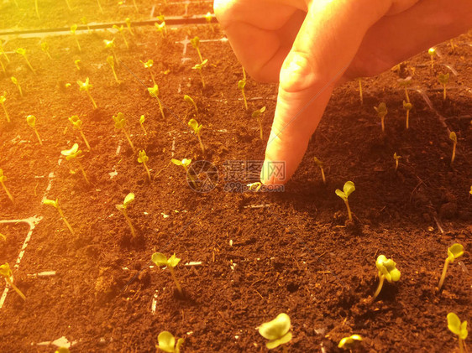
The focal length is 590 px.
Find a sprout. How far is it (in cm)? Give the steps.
Pixel: (450, 258)
Edge pixels: (437, 290), (458, 244)
Size in the image = √((458 - 437)² + (290 - 244)²) = 51 px
Physical size ≈ 2.2 cm
Depth = focal length · physical size / size in the image = 590 · 2.2 / 51 = 25.5 cm
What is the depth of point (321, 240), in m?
0.293
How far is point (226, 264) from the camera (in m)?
0.290
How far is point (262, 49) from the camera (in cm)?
33.7
